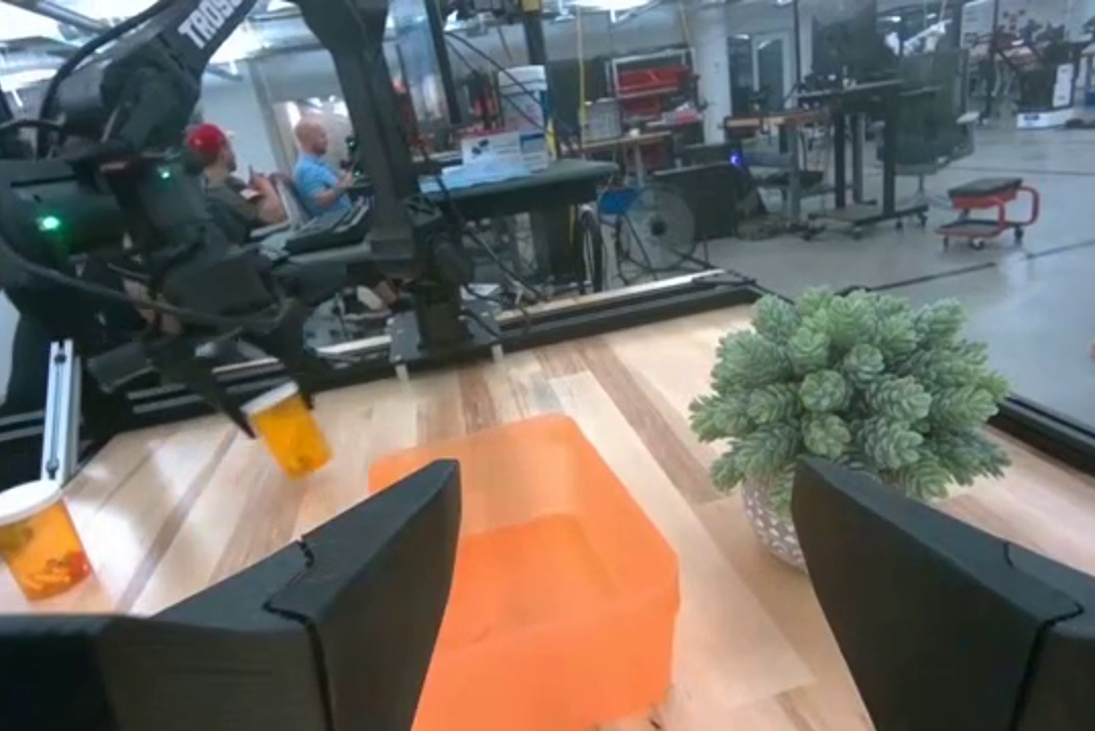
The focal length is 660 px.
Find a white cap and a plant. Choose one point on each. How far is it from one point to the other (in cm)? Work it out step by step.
White cap: at (15, 505), depth ≈ 41.6 cm
Plant: at (855, 383), depth ≈ 30.5 cm
Offset in the image plane ≈ 49.1 cm
Depth offset = 41.6 - 30.5 = 11.1 cm
Total distance = √(offset in the image plane² + depth offset²) = √(49.1² + 11.1²) = 50.3 cm
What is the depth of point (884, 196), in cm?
375.8
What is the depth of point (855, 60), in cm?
351.9
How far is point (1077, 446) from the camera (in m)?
0.40
